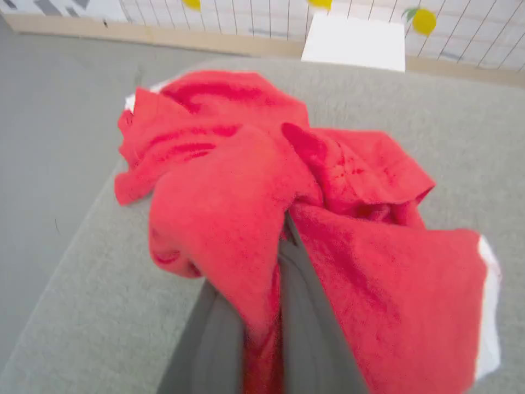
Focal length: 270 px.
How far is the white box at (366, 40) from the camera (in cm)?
61.7
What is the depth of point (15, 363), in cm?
16.5
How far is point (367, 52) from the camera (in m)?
0.605
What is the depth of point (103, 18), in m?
0.881
